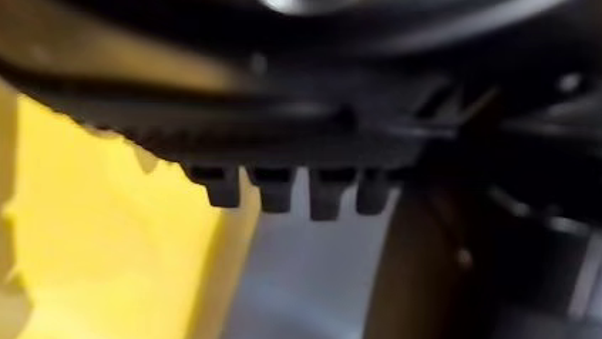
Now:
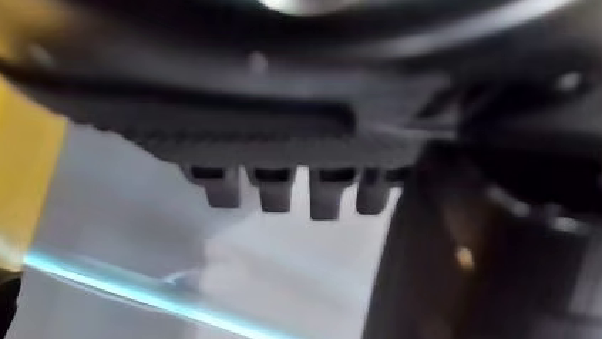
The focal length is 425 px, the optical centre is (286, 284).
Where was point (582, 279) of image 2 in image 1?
on the gripper
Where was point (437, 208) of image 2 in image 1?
on the gripper
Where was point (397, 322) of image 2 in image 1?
on the gripper
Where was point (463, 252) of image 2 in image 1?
on the gripper
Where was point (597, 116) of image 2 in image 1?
on the gripper
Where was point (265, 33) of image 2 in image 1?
on the gripper
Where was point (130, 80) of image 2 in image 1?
on the gripper
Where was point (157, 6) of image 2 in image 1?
on the gripper
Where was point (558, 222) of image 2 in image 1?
on the gripper
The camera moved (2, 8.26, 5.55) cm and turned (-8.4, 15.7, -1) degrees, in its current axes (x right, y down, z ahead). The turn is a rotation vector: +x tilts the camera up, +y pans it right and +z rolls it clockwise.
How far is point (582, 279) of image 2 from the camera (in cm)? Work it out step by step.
Match in image 1: it moves with the camera, so can't triangulate
Estimated depth ≈ 4.7 cm
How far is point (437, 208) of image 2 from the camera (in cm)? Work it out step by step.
Match in image 1: it moves with the camera, so can't triangulate
Estimated depth ≈ 5.5 cm
